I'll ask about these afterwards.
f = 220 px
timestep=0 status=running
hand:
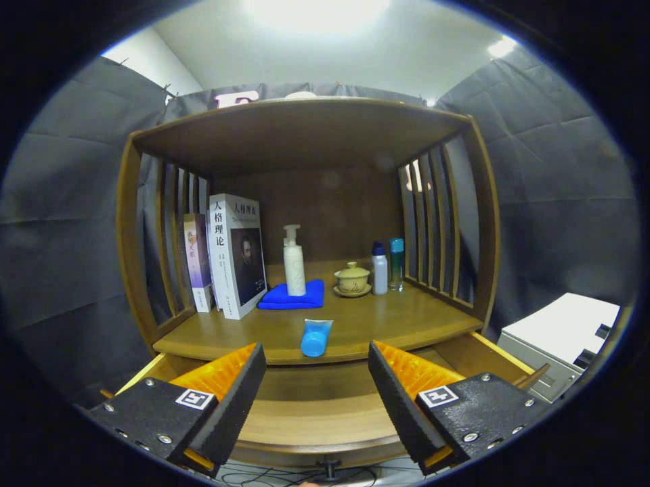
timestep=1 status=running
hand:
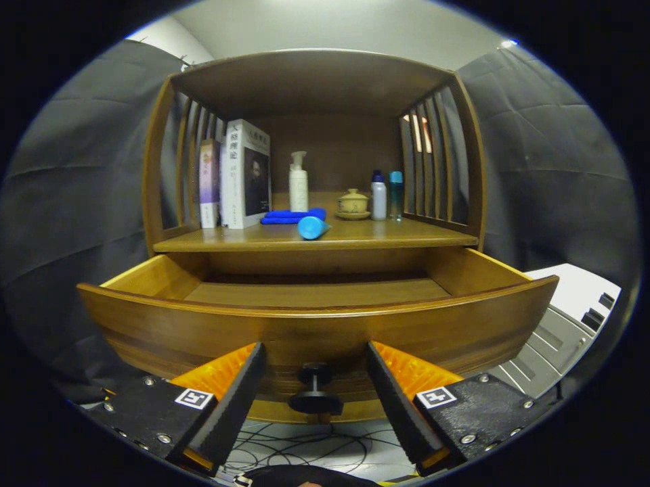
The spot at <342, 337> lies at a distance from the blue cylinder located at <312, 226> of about 0.18 m.
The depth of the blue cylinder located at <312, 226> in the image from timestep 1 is 0.29 m.
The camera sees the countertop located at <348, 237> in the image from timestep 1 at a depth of 0.32 m.
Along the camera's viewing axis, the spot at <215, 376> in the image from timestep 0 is 0.09 m out.
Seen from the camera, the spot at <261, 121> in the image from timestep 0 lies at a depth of 0.27 m.
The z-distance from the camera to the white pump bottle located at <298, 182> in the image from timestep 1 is 0.51 m.
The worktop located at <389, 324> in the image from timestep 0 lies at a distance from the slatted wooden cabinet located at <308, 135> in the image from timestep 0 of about 0.40 m.
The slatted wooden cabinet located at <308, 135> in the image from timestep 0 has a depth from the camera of 0.35 m.
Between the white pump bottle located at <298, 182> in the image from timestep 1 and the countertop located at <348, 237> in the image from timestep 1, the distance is 0.26 m.
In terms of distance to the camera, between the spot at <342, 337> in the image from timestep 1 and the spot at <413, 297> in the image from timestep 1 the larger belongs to the spot at <413, 297> in the image from timestep 1.
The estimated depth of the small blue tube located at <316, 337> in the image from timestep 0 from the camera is 0.25 m.
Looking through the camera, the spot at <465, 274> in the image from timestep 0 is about 1.03 m away.
